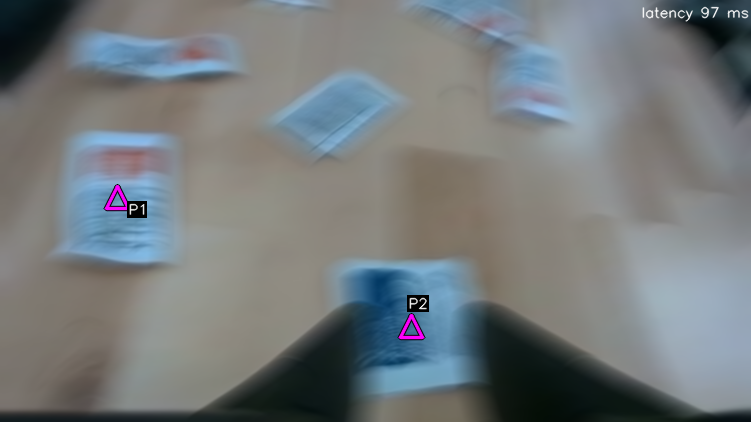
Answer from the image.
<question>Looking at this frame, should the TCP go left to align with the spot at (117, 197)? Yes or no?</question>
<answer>Yes.</answer>
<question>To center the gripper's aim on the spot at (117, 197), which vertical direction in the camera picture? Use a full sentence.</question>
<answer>In the camera picture, the jaws need to travel toward the spot at (117, 197) by going up.</answer>
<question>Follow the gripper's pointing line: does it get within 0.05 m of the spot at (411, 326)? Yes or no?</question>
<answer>Yes.</answer>
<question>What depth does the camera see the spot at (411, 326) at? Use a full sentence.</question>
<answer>From the viewpoint of this photo, the spot at (411, 326) is 0.158 m away.</answer>
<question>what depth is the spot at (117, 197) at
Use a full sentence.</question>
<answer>The scene depth at the spot at (117, 197) is 0.161 m.</answer>
